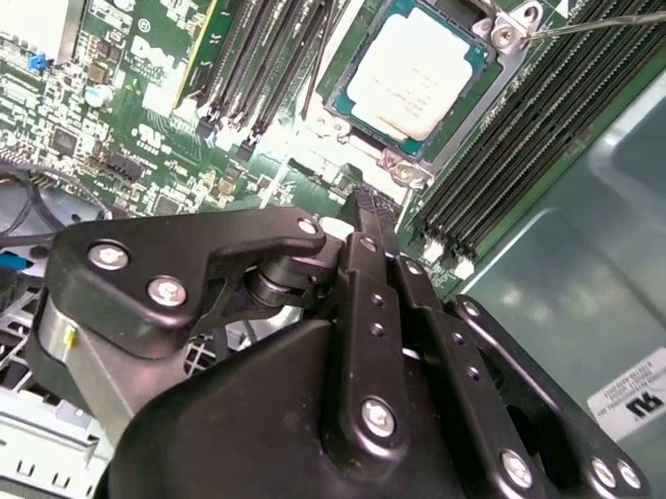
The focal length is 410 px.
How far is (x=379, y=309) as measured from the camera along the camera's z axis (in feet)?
0.295

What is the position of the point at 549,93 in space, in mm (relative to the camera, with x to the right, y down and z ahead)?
(97, -68, 181)

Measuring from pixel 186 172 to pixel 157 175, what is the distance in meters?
0.016

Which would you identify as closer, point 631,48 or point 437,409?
point 437,409

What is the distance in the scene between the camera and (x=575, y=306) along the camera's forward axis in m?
0.160

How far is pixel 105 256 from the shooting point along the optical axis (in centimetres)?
7.0

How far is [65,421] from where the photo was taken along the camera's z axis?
0.199 meters

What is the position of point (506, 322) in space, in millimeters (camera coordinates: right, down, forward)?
(82, 35, 192)

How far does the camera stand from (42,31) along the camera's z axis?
0.174 meters

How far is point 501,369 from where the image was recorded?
104mm

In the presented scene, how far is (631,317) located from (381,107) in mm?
125

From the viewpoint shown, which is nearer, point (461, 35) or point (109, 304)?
point (109, 304)

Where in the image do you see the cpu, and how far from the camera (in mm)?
(416, 73), 174 mm

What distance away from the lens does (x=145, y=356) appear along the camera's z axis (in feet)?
0.226

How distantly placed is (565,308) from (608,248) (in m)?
0.028

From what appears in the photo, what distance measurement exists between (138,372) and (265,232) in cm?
4.5

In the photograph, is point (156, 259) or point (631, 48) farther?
point (631, 48)

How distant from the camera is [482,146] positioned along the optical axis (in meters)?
0.195

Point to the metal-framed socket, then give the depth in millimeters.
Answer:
(406, 158), 198 millimeters
